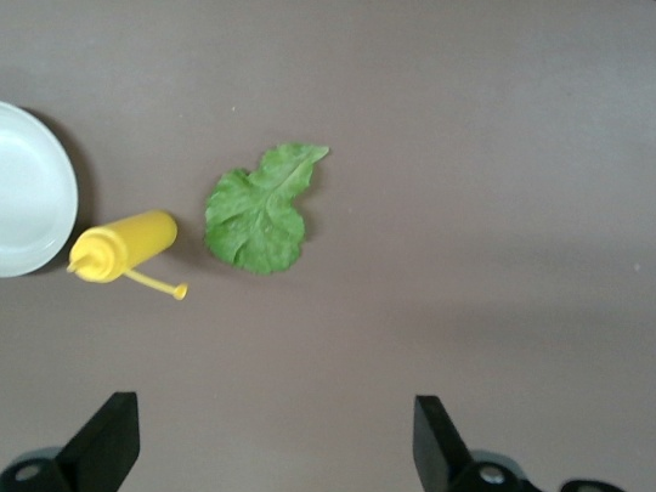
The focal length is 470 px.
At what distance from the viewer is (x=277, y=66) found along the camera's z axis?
49.6 cm

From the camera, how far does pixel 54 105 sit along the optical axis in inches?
20.05

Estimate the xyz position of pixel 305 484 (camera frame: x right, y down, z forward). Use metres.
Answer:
(-0.029, 0.305, 0.604)

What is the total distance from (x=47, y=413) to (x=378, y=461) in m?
0.43

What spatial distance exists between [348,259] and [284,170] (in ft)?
0.41

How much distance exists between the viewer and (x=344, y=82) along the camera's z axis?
1.635 ft

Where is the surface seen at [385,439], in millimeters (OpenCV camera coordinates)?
(71, 239, 588)

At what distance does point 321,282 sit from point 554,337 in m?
0.28

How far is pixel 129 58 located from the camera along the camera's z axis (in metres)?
0.50

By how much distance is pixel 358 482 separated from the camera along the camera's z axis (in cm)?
60.2

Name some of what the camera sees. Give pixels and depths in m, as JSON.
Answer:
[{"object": "ruffled green lettuce leaf", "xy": [259, 208], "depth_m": 0.519}]

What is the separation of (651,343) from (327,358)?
0.38m

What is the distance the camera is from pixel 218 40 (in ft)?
1.61

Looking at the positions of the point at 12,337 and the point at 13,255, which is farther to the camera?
the point at 12,337

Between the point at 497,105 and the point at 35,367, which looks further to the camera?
the point at 35,367

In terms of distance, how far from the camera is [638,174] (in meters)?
0.51

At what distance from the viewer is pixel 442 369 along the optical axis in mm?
566
